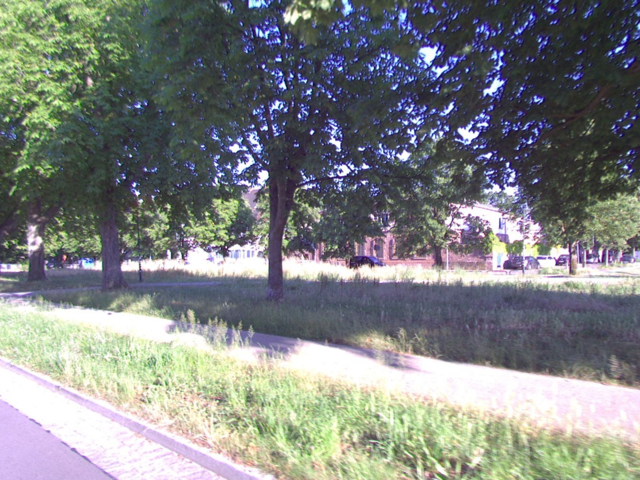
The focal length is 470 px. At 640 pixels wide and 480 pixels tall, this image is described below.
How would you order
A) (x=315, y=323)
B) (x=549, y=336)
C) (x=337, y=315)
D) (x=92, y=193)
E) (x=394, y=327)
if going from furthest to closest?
1. (x=92, y=193)
2. (x=337, y=315)
3. (x=315, y=323)
4. (x=394, y=327)
5. (x=549, y=336)

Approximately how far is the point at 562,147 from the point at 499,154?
4.78ft

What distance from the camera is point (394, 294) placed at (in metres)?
13.9

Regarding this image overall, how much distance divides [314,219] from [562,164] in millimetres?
7895

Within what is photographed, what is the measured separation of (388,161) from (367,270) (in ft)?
53.0

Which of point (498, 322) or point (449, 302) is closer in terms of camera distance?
point (498, 322)

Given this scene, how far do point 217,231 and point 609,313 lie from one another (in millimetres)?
50691

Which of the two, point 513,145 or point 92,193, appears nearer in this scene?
point 513,145

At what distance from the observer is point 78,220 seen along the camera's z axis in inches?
1405

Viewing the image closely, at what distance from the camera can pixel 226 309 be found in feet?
37.0

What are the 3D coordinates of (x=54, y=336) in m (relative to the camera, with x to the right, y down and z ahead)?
(-4.52, 1.61, 8.36)

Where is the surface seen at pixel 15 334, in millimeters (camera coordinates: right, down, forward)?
(-5360, 1631, 8701)

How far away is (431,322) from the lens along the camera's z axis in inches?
330

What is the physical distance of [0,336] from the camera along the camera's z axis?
895 cm

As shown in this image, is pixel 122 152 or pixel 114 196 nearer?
pixel 122 152

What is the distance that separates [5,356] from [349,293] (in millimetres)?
9339

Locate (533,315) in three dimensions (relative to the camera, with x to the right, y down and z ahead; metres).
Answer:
(4.19, 1.44, 9.01)

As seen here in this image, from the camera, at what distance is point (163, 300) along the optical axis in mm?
14636

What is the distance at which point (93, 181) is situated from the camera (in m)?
18.1

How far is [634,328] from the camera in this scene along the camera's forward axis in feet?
21.4

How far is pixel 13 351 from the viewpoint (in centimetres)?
790

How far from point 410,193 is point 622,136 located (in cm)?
543

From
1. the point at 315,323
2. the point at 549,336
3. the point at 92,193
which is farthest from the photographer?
the point at 92,193
